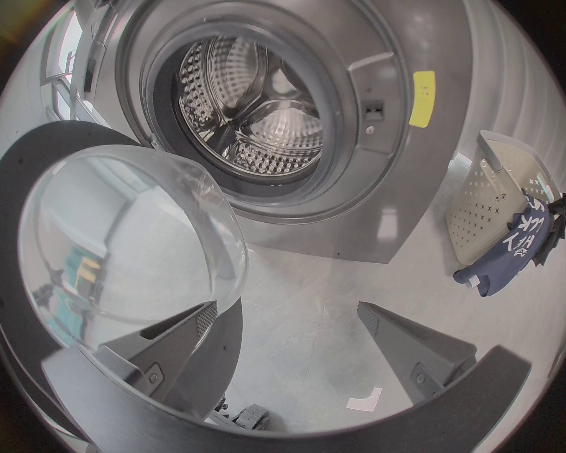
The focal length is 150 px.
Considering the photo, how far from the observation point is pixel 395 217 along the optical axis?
23.0 cm

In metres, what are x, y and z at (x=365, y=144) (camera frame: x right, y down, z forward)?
(0.094, -0.093, 0.151)

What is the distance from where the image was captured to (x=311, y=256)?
561mm

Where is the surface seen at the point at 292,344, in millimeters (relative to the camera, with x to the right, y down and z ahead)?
(30, 381, 422)

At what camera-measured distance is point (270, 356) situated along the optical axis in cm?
42.0

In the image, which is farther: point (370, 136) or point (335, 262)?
point (335, 262)

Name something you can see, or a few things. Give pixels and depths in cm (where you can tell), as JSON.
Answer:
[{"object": "open door", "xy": [118, 236]}, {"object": "navy garment", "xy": [509, 248]}, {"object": "drum", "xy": [247, 113], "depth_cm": 43.3}]

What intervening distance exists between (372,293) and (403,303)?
10.4cm

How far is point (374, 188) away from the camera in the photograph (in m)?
0.198

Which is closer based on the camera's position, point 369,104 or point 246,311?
point 369,104

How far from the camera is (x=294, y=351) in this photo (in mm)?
408

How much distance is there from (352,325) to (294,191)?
16.79 inches

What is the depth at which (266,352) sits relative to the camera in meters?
0.430

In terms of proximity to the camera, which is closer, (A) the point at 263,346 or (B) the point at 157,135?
(B) the point at 157,135

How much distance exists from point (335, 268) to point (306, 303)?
0.153m

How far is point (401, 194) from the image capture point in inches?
7.30

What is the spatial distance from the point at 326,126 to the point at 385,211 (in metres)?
0.168

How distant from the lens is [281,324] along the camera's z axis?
0.468m
